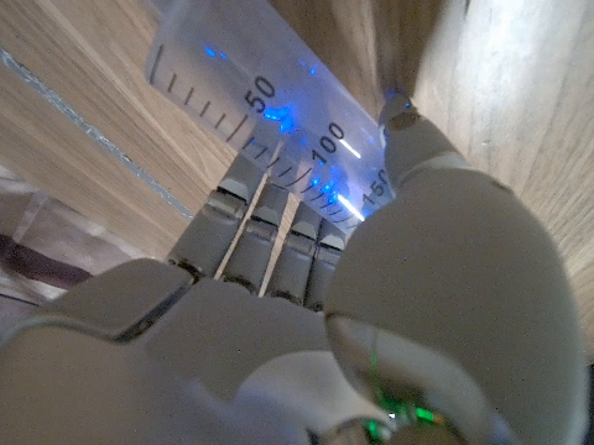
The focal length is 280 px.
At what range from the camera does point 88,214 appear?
1.495 ft

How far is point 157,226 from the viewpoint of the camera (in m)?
0.397

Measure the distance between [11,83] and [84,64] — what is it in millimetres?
92

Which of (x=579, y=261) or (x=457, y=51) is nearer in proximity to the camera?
(x=457, y=51)

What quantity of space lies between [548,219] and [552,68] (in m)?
0.096

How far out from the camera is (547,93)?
10.7cm

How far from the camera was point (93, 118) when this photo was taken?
0.219 m

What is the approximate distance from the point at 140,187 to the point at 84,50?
0.155 metres

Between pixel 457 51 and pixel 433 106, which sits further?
pixel 433 106

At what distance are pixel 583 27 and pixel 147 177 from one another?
0.302 metres

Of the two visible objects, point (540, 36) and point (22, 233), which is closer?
point (540, 36)

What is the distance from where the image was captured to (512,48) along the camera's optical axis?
99mm

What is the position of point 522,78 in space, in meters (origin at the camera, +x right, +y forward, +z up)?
(0.087, 0.105, 0.051)

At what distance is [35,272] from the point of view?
402mm

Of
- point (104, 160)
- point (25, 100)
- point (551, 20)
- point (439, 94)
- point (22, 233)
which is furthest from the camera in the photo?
point (22, 233)

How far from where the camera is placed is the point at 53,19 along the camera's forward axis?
0.152 m

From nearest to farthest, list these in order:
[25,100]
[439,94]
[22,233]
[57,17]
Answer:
[439,94]
[57,17]
[25,100]
[22,233]

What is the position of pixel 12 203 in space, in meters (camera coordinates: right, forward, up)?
(-0.387, 0.392, 0.024)

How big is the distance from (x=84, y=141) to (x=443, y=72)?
28.5 cm

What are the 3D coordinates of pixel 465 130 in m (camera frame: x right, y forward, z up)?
(0.081, 0.131, 0.040)

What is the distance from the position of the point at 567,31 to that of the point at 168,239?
454 millimetres

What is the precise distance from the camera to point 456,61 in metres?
0.108

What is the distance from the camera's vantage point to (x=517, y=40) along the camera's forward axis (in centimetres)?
9.7
